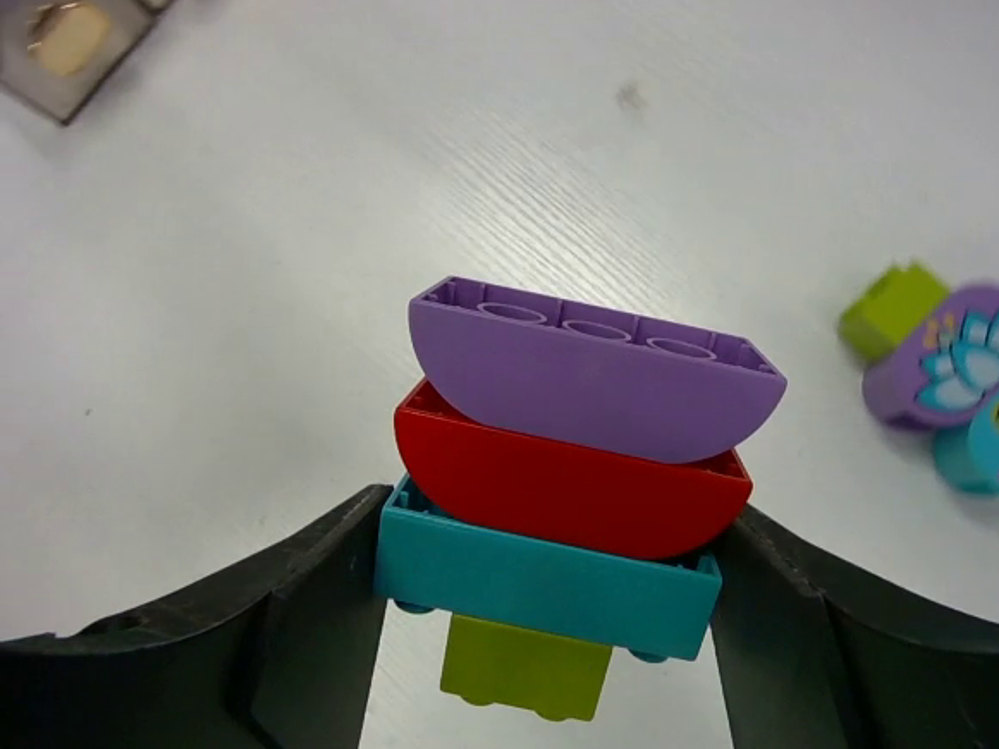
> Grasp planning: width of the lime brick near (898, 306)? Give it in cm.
Close to 2.4 cm.
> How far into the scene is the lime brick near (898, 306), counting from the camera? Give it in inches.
Approximately 10.3 in.
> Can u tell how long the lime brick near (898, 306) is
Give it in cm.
I'd say 4.4 cm.
